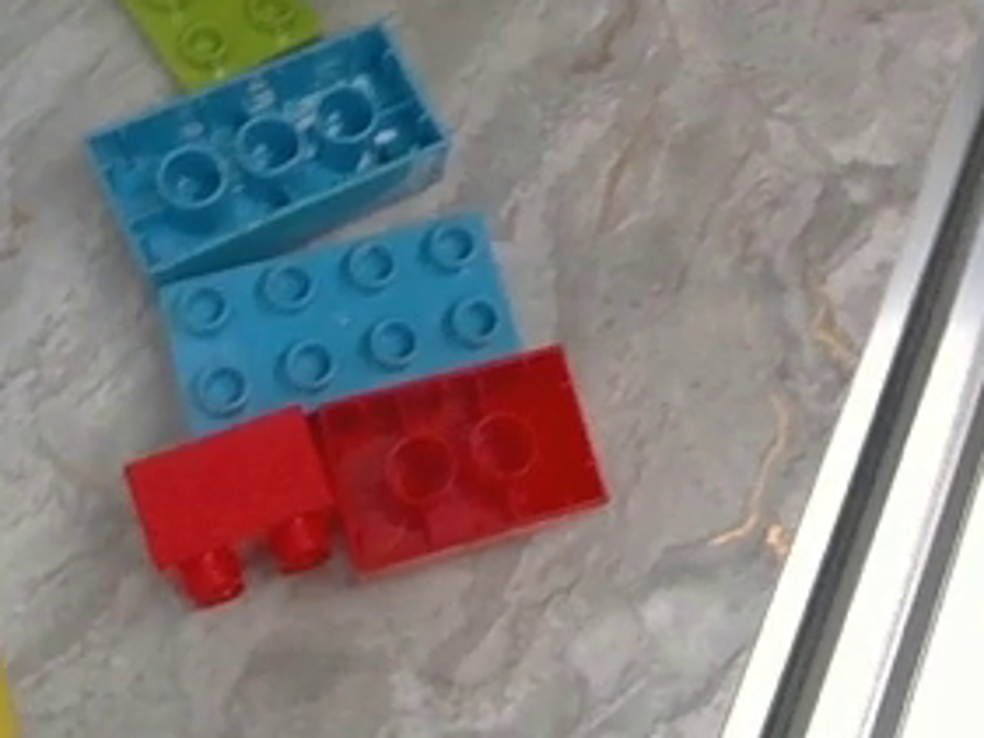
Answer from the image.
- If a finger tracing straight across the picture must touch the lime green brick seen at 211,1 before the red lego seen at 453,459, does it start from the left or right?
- Left.
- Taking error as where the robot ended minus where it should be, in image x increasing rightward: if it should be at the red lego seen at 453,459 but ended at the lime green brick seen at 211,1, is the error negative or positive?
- Negative.
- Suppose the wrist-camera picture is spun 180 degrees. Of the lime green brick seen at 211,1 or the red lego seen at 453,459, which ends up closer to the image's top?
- The red lego.
